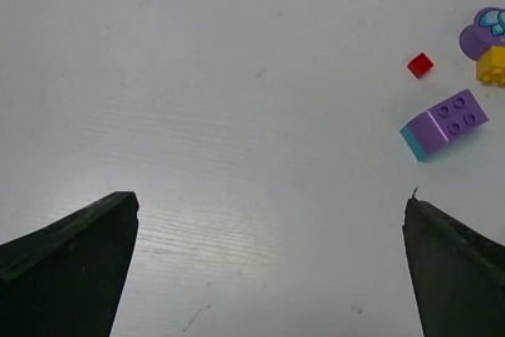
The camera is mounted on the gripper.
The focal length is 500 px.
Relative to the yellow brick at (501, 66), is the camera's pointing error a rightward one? no
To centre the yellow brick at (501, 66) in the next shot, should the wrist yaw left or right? right
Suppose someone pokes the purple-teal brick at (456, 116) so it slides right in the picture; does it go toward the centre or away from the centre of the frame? away from the centre
